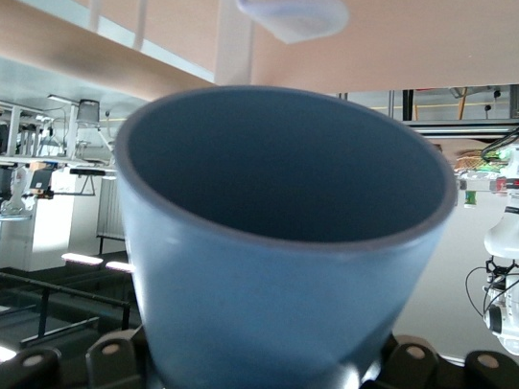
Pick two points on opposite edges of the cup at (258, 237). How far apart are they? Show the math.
Real size ≈ 6.6 cm
Opposite edges: (126, 237), (439, 237)
Size in the image = 439 - 126 = 313 px
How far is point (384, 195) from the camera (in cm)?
11.3
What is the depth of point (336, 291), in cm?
7.0
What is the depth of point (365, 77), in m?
0.64
